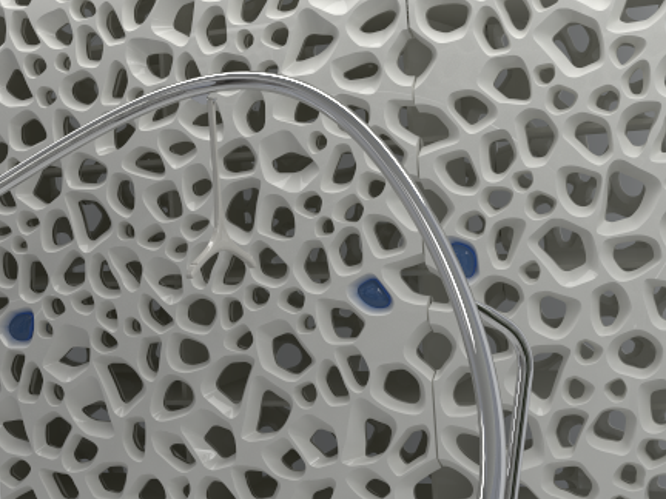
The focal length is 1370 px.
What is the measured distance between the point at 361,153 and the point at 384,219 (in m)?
0.25

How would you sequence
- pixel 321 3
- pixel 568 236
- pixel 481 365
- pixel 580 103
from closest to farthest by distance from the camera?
pixel 481 365 < pixel 580 103 < pixel 321 3 < pixel 568 236

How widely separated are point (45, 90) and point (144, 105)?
107 centimetres

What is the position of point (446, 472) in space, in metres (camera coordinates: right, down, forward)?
(0.42, 0.84, 5.27)

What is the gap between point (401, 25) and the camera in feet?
15.8

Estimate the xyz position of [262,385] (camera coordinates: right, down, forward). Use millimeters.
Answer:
(-262, 507, 5105)

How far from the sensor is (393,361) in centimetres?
489

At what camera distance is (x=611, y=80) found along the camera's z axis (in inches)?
180

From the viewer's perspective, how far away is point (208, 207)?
201 inches

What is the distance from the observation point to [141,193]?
519cm

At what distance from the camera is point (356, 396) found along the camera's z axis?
495cm

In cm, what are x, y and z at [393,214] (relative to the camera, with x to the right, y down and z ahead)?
(21, -12, 486)

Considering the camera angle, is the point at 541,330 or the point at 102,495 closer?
the point at 541,330

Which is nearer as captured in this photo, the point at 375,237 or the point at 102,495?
the point at 375,237

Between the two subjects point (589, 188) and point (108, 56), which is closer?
point (108, 56)

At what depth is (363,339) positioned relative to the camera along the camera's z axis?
194 inches

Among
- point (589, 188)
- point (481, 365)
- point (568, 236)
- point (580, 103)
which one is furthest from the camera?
point (568, 236)

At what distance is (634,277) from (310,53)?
2129 millimetres

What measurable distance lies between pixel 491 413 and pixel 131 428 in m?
2.35

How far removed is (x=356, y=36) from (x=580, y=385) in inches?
61.8

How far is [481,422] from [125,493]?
238 cm

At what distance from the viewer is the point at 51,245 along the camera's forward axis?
5.38 m

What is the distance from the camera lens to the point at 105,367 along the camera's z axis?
5.34m
